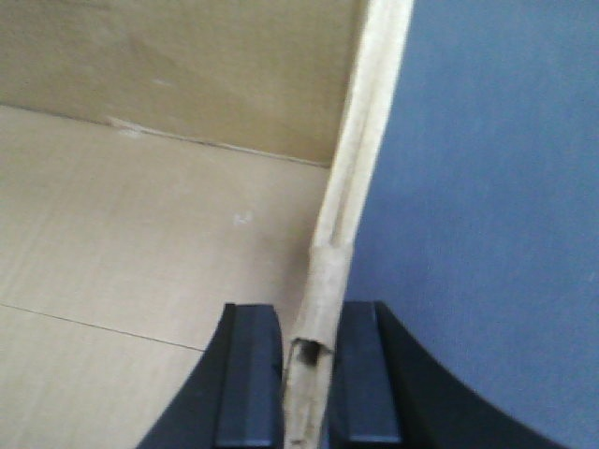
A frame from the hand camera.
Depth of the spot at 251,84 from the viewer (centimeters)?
27.4 cm
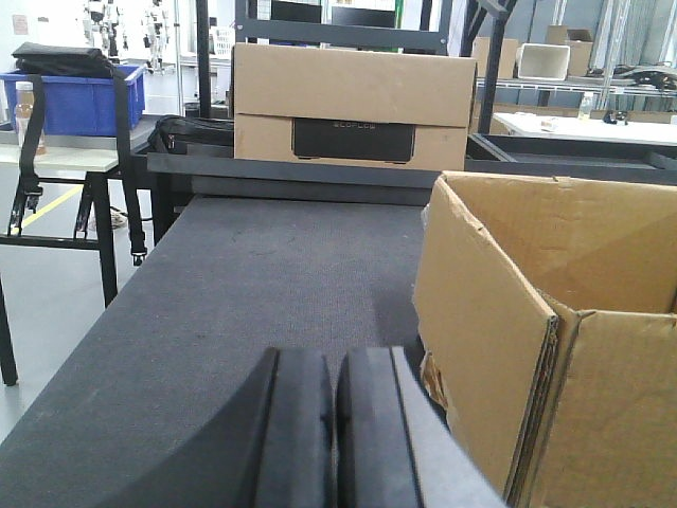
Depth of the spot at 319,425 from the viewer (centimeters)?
7.8 cm
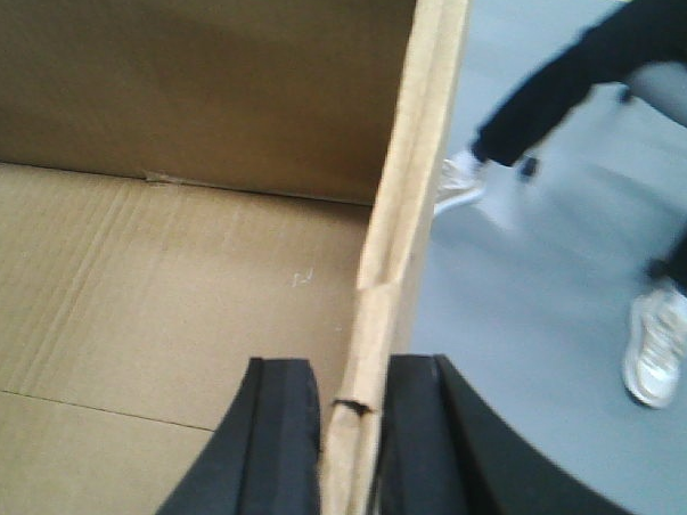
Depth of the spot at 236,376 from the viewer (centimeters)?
30.3 cm
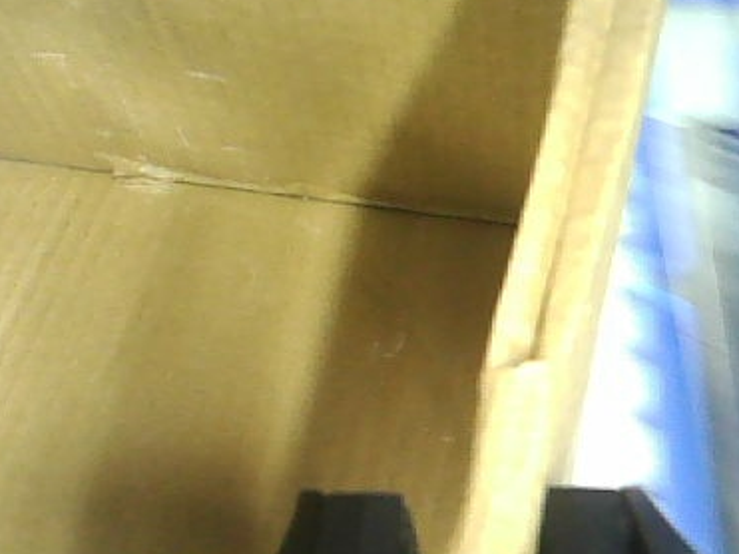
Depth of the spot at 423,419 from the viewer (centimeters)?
30.8 cm
